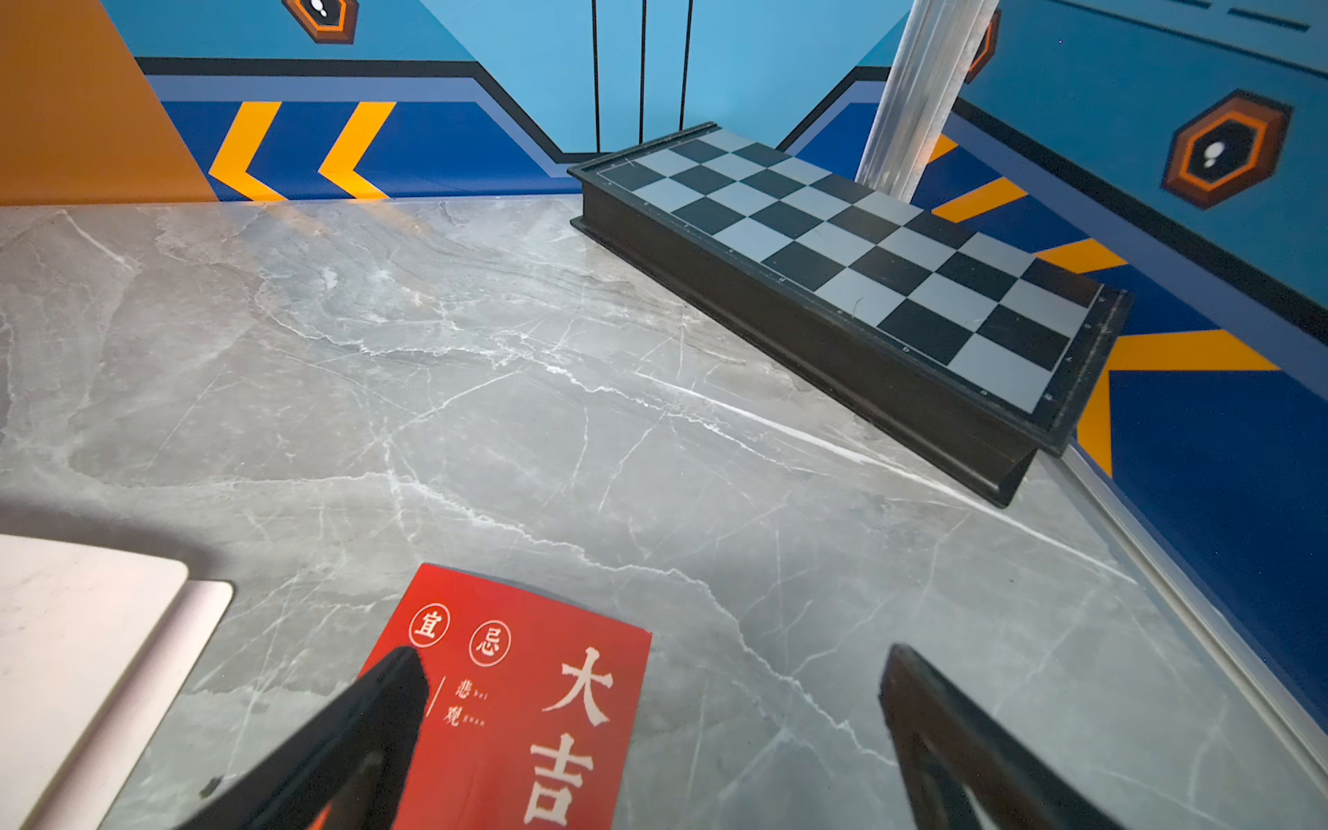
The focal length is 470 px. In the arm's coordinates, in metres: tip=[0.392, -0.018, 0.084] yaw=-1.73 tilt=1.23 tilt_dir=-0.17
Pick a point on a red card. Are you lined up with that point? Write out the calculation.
Red card: pixel (532, 667)
Where the gripper would land if lowered vertically: (643, 747)
Offset right in the picture ≈ -0.039 m
Offset up in the picture ≈ 0.020 m
Picture right, in the arm's axes = (cos(yaw), sin(yaw)) = (cos(-1.73), sin(-1.73)) = (-0.159, -0.987)
Picture up, in the arm's axes = (-sin(yaw), cos(yaw)) = (0.987, -0.159)
Move = offset right × picture right + offset up × picture up = -0.039 × (-0.159, -0.987) + 0.020 × (0.987, -0.159) = (0.026, 0.035) m
Goal = tip + move = (0.392, -0.018) + (0.026, 0.035) = (0.418, 0.017) m
Distance to move = √(0.026² + 0.035²) = 0.044 m
Lined up (within 0.02 m)? 0.044 ≥ 0.02, so no
